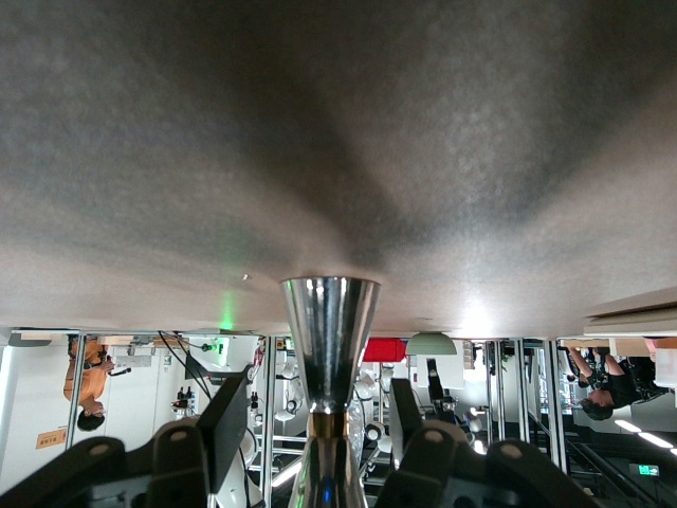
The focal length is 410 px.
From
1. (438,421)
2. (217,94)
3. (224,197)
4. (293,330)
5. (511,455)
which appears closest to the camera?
(217,94)

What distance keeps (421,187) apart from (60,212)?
67mm

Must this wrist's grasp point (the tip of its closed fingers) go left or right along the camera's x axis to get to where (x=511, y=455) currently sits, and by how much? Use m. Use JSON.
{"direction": "right", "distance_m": 0.053}

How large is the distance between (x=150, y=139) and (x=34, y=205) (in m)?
0.039

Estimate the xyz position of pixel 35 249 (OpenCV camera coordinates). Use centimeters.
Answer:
(-8.1, -0.2, 10.8)

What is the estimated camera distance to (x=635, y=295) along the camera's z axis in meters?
0.190

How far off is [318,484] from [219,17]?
146mm

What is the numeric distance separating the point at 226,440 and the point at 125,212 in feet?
0.294

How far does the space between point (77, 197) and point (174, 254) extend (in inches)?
1.75

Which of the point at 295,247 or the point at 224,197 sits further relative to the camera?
the point at 295,247

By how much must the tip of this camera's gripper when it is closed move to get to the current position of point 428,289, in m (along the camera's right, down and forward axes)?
(0.047, -0.049, 0.011)

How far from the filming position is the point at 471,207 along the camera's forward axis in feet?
0.242

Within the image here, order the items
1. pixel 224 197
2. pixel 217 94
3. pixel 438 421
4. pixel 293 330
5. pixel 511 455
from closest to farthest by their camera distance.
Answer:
pixel 217 94, pixel 224 197, pixel 511 455, pixel 438 421, pixel 293 330

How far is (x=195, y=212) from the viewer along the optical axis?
0.254 ft

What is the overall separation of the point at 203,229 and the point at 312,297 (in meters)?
0.064

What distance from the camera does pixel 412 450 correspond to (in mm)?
108

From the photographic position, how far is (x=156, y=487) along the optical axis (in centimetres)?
8.7

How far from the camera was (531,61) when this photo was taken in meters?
0.038

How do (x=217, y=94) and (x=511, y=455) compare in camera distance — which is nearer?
(x=217, y=94)

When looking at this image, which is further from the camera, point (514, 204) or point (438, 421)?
point (438, 421)

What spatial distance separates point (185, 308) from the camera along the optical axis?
291 millimetres

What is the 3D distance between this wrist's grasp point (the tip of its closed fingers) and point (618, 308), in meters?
0.213

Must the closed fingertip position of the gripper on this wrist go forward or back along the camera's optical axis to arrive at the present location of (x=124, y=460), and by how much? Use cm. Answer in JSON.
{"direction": "back", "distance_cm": 5.7}

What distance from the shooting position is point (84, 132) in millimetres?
49

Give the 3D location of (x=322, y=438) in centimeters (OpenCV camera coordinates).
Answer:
(-0.7, 6.6, 14.9)

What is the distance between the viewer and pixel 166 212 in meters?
0.078

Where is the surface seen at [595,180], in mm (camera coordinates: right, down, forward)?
(38, -12, 61)
